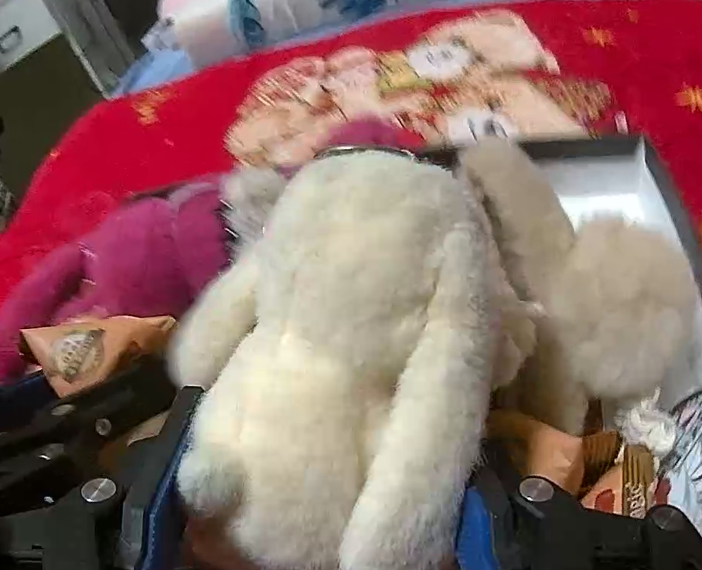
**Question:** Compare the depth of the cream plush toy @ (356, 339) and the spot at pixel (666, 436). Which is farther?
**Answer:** the spot at pixel (666, 436)

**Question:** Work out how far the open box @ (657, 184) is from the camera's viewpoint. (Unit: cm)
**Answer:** 19.2 centimetres

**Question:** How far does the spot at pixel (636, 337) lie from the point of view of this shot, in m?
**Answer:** 0.118 metres

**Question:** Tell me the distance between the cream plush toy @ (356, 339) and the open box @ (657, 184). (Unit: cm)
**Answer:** 19.0 centimetres

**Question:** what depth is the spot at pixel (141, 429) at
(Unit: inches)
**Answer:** 5.1 inches

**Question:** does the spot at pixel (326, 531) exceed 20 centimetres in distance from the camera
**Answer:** no

